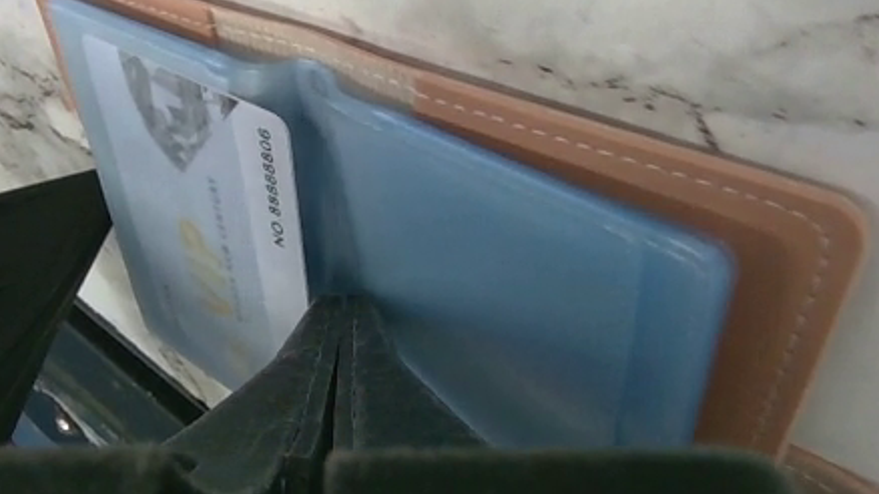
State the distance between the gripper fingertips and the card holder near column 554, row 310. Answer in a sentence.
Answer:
I estimate 5.0 cm.
